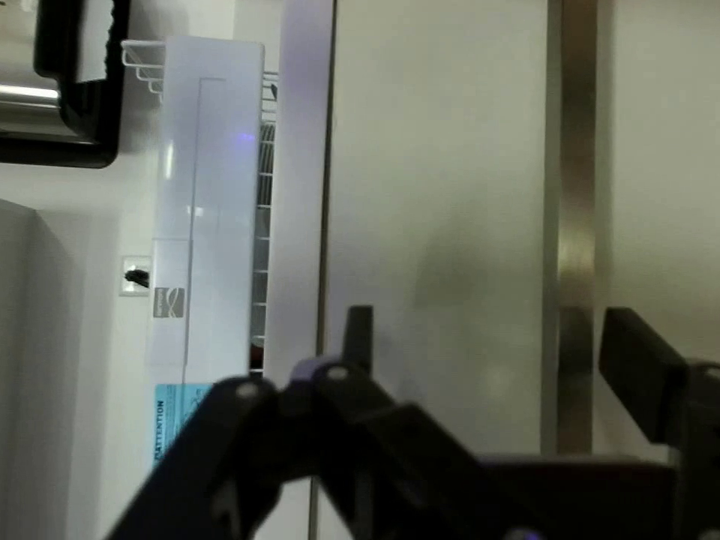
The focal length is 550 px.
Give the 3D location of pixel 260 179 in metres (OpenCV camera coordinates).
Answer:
(-0.106, -0.097, 0.598)

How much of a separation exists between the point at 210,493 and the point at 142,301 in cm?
96.1

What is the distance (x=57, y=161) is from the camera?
979 millimetres

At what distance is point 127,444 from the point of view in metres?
0.97

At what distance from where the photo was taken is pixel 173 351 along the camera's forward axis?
559mm

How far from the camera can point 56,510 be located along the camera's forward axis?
96.2 cm

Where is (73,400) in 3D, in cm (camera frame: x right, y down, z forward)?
(-49.2, 22.5, 96.9)

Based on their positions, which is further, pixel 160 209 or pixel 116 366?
pixel 116 366

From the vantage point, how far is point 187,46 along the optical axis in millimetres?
592

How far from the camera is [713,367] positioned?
11.9 cm

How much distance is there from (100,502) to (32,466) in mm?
129

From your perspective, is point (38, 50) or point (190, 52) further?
point (38, 50)

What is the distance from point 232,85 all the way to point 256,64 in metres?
0.04

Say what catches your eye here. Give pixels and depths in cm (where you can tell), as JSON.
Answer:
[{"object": "pale panel", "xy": [439, 188]}, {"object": "dish rack", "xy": [222, 188], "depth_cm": 58.5}, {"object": "metal-looking strip", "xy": [577, 226]}]

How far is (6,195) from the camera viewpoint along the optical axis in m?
0.98

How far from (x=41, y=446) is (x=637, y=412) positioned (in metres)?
1.06

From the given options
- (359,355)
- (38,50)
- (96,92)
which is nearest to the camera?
(359,355)

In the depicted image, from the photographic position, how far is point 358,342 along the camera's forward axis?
137mm
